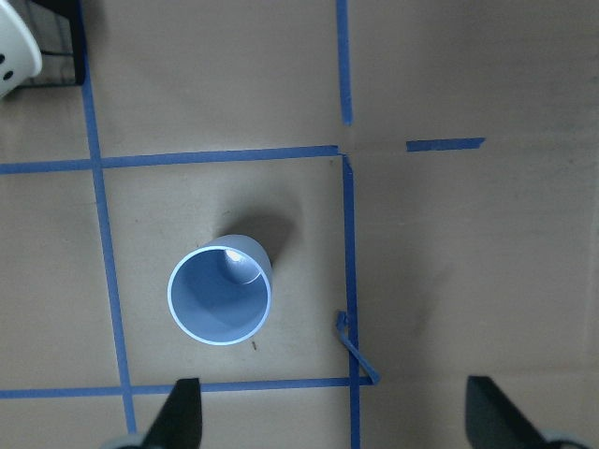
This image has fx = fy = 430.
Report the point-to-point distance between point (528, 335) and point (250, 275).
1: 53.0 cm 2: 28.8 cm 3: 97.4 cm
2
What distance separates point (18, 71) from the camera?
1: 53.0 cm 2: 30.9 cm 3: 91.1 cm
2
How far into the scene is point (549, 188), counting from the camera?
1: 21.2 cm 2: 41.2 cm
2
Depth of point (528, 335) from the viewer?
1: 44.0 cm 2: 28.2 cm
1
